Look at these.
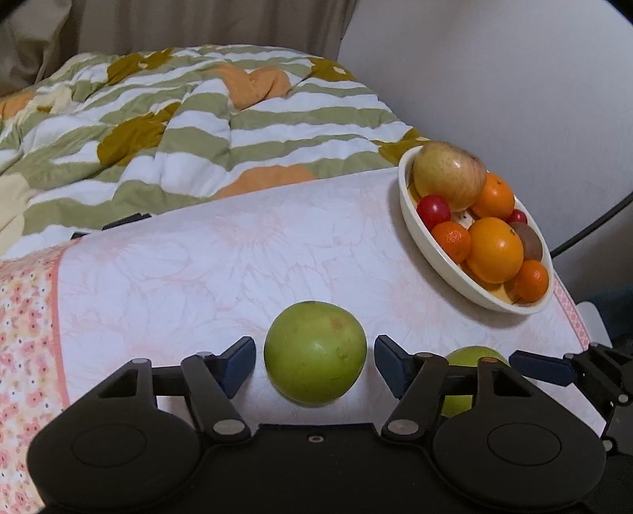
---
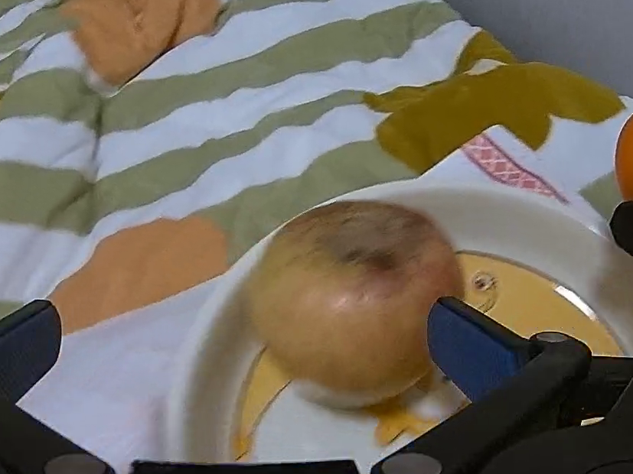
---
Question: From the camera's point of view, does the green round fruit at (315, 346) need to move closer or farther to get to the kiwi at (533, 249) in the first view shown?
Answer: farther

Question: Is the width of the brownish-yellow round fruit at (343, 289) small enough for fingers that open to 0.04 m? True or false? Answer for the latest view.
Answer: false

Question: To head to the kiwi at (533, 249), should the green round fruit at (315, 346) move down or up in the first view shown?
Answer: up

